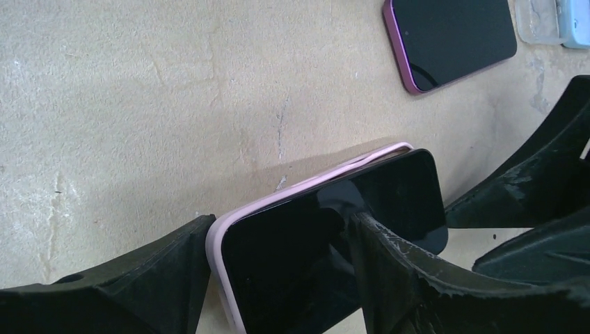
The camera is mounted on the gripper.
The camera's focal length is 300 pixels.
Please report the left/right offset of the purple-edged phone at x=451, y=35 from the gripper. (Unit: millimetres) 123 right
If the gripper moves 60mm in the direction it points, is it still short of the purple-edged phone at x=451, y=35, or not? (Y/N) Y.
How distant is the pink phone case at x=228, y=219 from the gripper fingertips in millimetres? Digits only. 28
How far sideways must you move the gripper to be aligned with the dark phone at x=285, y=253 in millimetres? 1 right
